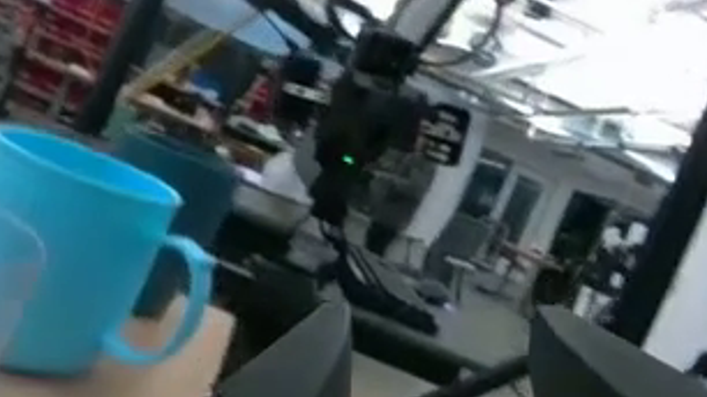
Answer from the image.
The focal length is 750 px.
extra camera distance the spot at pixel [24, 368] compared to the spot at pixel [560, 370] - 22 cm
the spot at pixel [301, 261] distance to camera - 74 cm
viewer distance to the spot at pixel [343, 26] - 66 cm
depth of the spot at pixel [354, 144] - 65 cm
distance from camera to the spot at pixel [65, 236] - 30 cm
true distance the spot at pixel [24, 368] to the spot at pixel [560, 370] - 28 cm
